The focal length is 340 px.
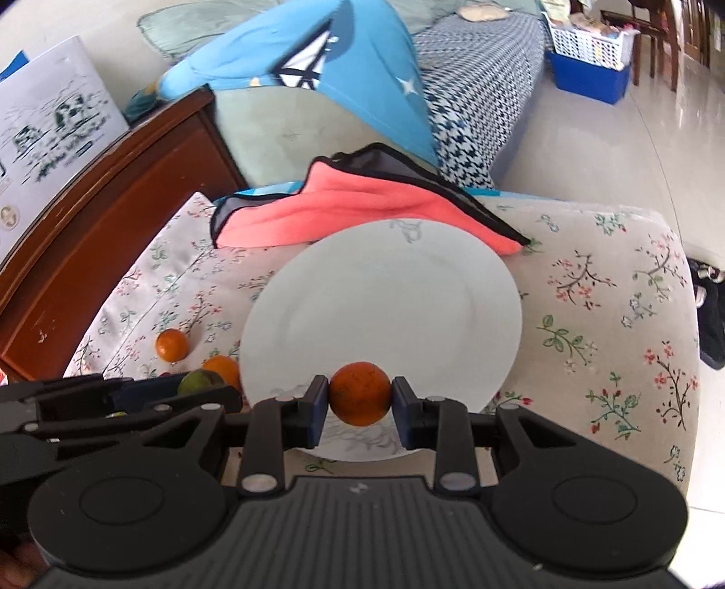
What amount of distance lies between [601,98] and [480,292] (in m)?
1.587

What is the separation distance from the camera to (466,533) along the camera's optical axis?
1.67 inches

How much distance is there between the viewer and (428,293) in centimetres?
24.2

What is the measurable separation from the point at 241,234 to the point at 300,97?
0.572 feet

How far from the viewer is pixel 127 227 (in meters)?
0.357

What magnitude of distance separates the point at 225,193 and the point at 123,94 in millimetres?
457

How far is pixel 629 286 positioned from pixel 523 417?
20.5 cm

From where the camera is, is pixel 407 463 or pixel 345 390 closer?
pixel 345 390

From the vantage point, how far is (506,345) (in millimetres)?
188

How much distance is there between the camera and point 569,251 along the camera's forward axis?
233 millimetres

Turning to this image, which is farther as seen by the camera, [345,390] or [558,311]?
[558,311]

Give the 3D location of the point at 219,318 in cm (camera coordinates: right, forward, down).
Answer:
(-13.1, 30.1, 1.3)

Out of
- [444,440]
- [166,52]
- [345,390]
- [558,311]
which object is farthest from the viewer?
[166,52]

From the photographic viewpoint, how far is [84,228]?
0.996 feet

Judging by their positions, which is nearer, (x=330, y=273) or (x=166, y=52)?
(x=330, y=273)

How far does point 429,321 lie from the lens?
0.744 ft

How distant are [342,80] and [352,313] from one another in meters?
0.240

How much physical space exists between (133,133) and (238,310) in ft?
0.909

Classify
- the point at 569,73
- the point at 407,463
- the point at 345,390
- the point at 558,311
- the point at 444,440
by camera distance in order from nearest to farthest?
the point at 444,440 → the point at 345,390 → the point at 407,463 → the point at 558,311 → the point at 569,73

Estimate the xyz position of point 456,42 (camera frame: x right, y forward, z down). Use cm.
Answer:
(26.5, 67.0, -70.2)

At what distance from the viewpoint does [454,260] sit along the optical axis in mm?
248

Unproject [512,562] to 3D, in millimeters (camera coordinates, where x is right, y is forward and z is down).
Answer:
(23, 35, 38)

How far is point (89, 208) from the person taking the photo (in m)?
0.303
